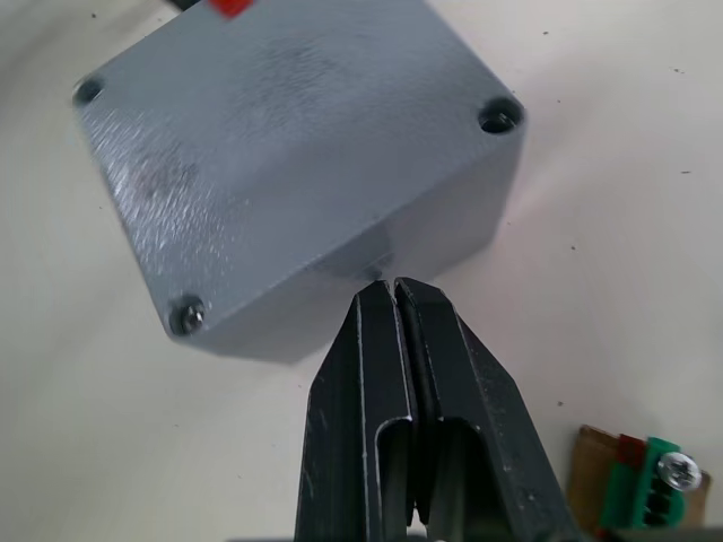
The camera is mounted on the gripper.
Prompt: For this image, determine the depth of the point at [621, 377].
A: 11.4 cm B: 4.5 cm C: 18.1 cm D: 7.2 cm
Response: A

Prompt: Depth to the point at [685, 175], please.
A: 12.4 cm B: 18.3 cm
Response: A

Prompt: What is the depth value of the small green circuit board at pixel [638, 483]?
A: 17.1 cm B: 10.2 cm
Response: B

Prompt: Give me the difference in range between the point at [226, 34] and the point at [303, 263], the first being farther.
Response: 2.1 cm

